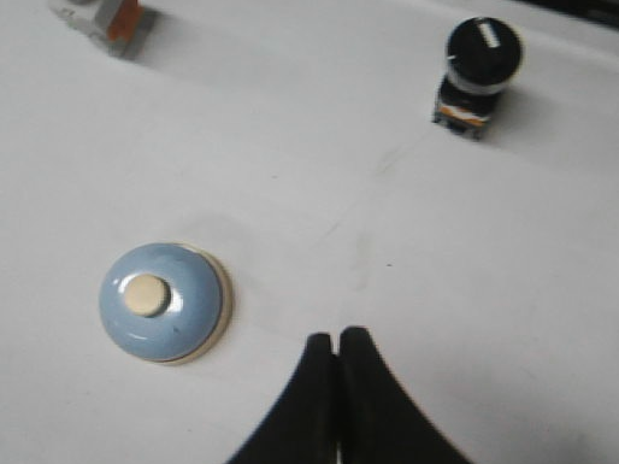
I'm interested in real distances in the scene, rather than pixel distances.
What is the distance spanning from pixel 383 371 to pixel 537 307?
0.769ft

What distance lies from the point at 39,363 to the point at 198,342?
8.9cm

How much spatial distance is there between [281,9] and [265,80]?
0.047m

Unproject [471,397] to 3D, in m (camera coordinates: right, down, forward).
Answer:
(0.081, 0.082, 0.297)

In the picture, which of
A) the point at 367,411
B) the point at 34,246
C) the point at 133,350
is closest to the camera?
the point at 367,411

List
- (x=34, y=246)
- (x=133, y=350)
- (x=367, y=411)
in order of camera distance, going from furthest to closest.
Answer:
(x=34, y=246), (x=133, y=350), (x=367, y=411)

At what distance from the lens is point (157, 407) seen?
30.9cm

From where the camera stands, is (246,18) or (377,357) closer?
(377,357)

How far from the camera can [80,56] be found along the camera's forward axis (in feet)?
1.186

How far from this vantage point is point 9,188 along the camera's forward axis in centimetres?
34.2

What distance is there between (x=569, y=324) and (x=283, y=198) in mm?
163

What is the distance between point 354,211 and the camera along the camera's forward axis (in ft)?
1.057

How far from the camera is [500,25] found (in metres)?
0.267

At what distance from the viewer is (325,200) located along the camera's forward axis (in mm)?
325

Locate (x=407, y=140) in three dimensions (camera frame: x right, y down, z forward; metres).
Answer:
(0.055, -0.051, 0.328)

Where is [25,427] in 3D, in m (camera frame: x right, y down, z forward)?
(-0.143, 0.098, 0.311)

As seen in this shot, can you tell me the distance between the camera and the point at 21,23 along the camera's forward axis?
1.210 ft

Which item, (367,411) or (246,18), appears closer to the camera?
(367,411)

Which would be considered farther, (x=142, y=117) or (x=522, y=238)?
(x=142, y=117)

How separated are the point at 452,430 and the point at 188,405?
0.133 meters

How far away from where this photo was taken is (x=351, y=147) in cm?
33.0

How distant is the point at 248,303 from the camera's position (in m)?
0.317

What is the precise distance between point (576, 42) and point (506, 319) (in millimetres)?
164
